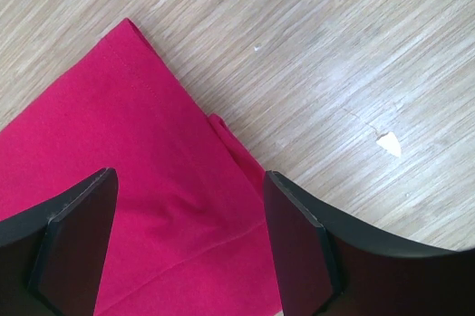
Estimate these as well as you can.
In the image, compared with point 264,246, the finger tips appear higher.
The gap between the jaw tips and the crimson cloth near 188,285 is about 0.10 meters.
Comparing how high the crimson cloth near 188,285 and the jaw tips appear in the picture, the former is lower.
